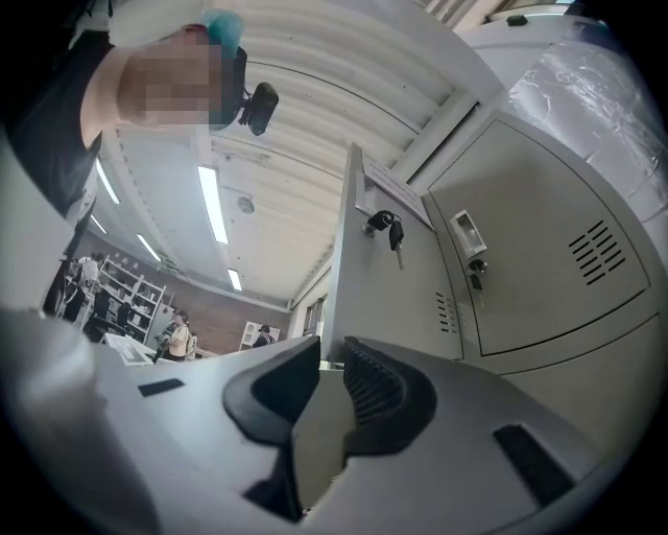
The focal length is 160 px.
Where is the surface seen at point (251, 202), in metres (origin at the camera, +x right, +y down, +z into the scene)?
(-0.778, -0.576, 1.349)

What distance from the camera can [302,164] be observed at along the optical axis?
138.2 centimetres

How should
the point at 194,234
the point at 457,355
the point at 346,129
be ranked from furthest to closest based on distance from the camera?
the point at 194,234 > the point at 346,129 > the point at 457,355

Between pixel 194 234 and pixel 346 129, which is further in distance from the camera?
pixel 194 234

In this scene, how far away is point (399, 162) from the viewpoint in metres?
1.219

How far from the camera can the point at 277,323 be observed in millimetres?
4359

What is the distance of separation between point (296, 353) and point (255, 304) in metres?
4.915

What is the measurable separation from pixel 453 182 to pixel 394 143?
3.910ft

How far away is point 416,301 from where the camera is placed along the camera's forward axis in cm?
16.9

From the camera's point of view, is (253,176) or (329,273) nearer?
(253,176)

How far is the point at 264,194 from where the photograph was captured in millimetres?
1702

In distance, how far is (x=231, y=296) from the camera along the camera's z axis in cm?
403.6

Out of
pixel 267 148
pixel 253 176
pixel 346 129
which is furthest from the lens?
pixel 253 176

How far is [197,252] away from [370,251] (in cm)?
428.2

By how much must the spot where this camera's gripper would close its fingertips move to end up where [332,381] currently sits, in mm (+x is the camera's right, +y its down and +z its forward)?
(6, 241, 229)

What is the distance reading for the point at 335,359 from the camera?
0.355ft

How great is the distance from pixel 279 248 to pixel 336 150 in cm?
180.6

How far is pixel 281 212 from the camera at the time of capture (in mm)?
1932

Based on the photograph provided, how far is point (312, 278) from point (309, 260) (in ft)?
1.377

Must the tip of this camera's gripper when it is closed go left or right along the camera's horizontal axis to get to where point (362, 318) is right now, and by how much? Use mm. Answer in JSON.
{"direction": "right", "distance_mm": 32}

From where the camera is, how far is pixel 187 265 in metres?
3.662

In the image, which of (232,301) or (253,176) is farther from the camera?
(232,301)

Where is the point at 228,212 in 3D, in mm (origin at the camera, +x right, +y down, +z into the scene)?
(-1513, -723, 1979)

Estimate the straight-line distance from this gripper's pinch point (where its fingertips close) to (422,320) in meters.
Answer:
0.122

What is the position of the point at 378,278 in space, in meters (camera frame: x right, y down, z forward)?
(0.044, 0.015, 0.148)

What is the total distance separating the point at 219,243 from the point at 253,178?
163.6 cm

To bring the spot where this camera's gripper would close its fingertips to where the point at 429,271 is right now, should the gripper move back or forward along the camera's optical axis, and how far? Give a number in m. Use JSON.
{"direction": "forward", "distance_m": 0.115}
